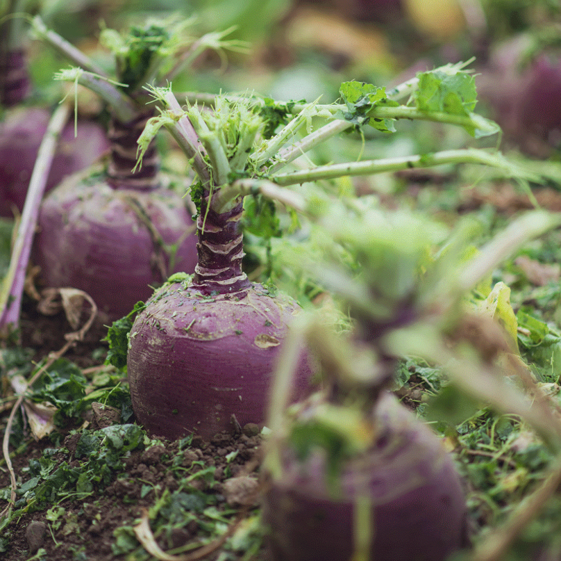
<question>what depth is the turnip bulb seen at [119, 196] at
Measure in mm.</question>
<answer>775 mm</answer>
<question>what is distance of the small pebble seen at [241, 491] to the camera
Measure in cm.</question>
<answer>54.9 cm</answer>
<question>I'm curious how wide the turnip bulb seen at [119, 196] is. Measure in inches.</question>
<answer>4.2 in</answer>
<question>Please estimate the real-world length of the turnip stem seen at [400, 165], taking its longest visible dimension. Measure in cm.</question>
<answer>15.4 cm</answer>
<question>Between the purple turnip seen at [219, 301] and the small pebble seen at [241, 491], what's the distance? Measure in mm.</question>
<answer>127 mm</answer>
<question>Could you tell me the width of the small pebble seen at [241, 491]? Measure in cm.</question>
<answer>2.1 cm</answer>
